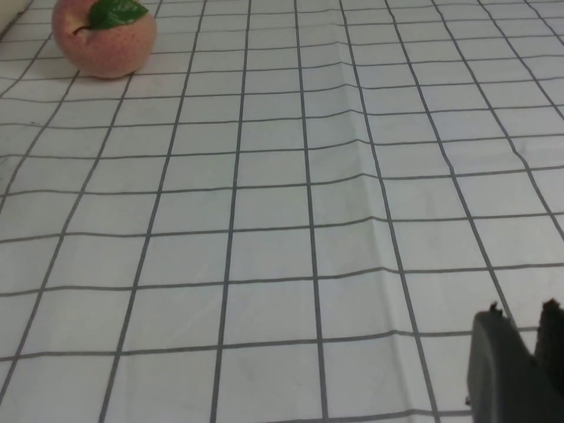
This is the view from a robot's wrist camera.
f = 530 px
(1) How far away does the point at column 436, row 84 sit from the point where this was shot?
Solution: 41.3cm
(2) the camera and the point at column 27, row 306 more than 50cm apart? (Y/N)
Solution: N
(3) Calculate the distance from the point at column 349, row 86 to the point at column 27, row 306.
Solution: 27.1cm
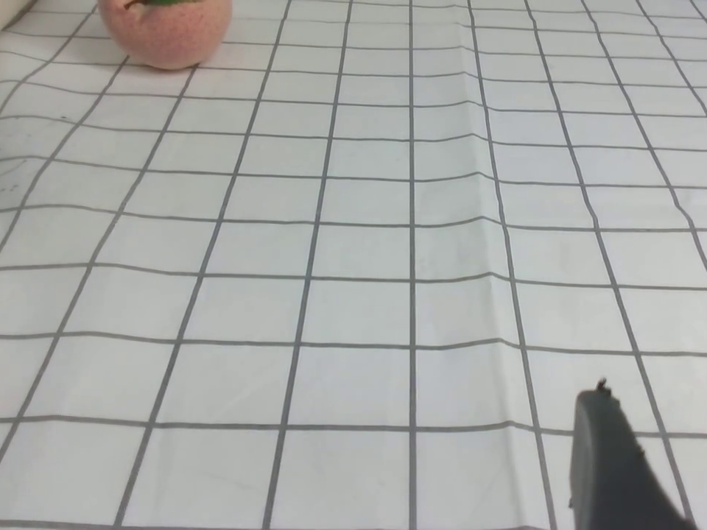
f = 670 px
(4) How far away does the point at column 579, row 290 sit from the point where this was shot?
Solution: 28.9cm
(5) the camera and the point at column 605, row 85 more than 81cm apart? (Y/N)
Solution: N
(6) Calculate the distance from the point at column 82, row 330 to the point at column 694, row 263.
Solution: 26.9cm
